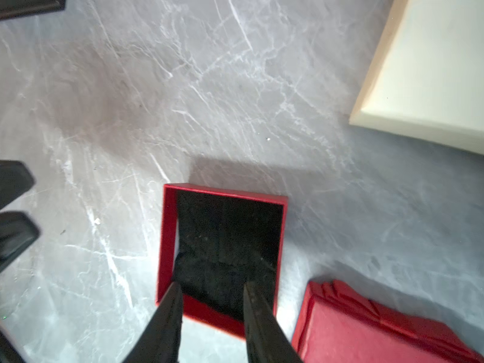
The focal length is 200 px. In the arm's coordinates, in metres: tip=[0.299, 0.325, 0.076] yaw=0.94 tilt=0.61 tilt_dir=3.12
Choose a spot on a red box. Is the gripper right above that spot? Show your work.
Red box: at (347, 328)
Where the gripper would land: (239, 259)
Offset right in the image ≈ 0.061 m
Offset up in the image ≈ -0.025 m
Image right, in the arm's axes = (cos(yaw), sin(yaw)) = (cos(0.94), sin(0.94)) = (0.590, 0.808)
Image up, in the arm's axes = (-sin(yaw), cos(yaw)) = (-0.808, 0.590)
Move = offset right · image right + offset up · image up = 0.061 · (0.590, 0.808) + (-0.025) · (-0.808, 0.590) = (0.056, 0.035) m
New position = tip + move = (0.299, 0.325) + (0.056, 0.035) = (0.355, 0.360) m
Length of the move = √(0.056² + 0.035²) = 0.066 m
Lined up (within 0.02 m)? 0.066 ≥ 0.02, so no
